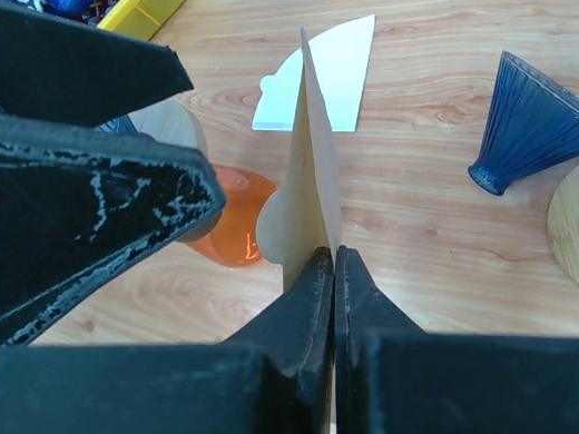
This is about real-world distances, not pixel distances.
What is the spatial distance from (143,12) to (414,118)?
352mm

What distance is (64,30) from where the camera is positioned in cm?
15.0

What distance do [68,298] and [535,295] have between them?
30.9cm

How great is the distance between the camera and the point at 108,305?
0.518 metres

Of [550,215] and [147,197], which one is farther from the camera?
[550,215]

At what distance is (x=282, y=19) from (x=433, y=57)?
0.178 metres

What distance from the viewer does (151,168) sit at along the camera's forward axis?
0.270ft

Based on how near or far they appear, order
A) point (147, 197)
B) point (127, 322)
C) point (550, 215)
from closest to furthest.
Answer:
point (147, 197)
point (550, 215)
point (127, 322)

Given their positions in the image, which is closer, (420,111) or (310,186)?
(310,186)

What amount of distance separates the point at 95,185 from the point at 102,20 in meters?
0.576

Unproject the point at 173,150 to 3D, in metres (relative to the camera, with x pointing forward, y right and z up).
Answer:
(0.086, -0.020, 0.012)

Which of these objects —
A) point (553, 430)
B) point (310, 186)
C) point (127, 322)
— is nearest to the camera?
point (553, 430)

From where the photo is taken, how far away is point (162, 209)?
8.7 centimetres

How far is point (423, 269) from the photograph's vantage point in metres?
0.358

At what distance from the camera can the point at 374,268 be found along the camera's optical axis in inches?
14.88

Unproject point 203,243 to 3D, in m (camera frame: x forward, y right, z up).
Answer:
(0.399, -0.069, -0.021)

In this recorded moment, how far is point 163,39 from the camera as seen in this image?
0.583 meters

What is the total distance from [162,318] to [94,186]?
0.418 metres

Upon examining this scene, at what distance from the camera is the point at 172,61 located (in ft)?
0.533

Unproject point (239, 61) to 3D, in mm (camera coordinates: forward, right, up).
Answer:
(510, -52, 166)

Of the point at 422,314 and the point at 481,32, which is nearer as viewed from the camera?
the point at 422,314

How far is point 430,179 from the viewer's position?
37.2 cm
